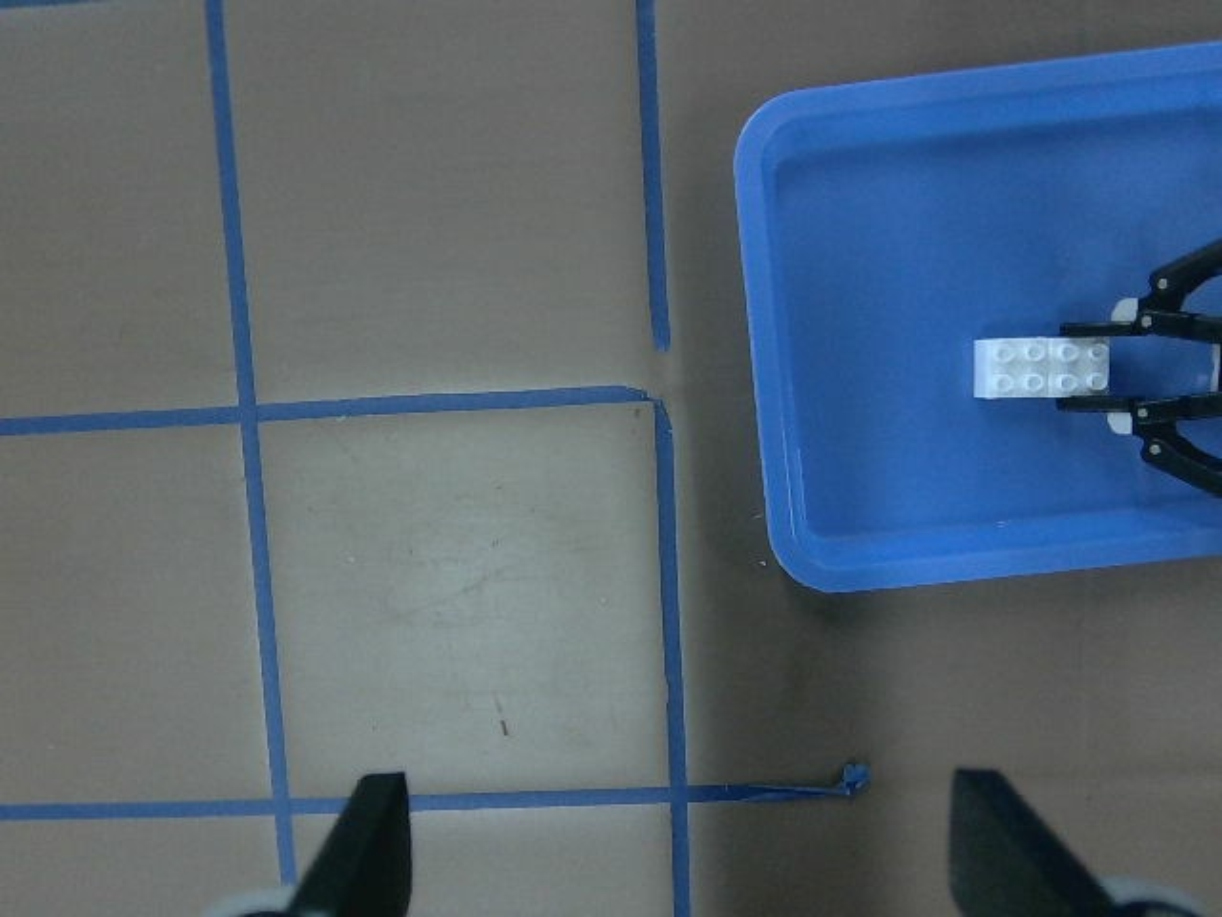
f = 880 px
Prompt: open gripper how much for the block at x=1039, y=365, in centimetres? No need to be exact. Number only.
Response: 3

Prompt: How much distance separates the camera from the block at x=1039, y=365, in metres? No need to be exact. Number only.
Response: 0.48

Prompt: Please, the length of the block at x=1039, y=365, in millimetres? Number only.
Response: 70

